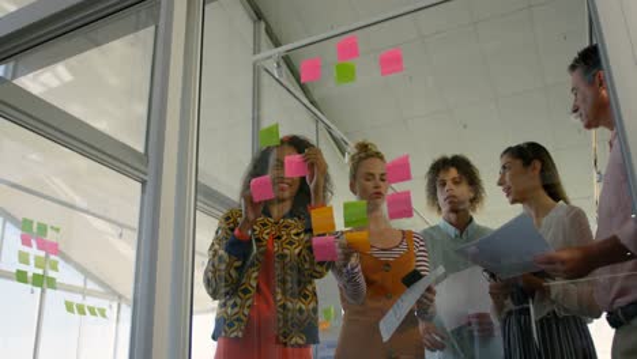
the document in hand seen at (x=508, y=248)-the patterned floral jacket closer to camera: the document in hand
nearer of the spot at (x=268, y=49) and the striped top: the striped top
the spot at (x=607, y=215) range from camera: 2.59 m
nearer to lens (the spot at (x=377, y=279) / the spot at (x=222, y=36)): the spot at (x=377, y=279)
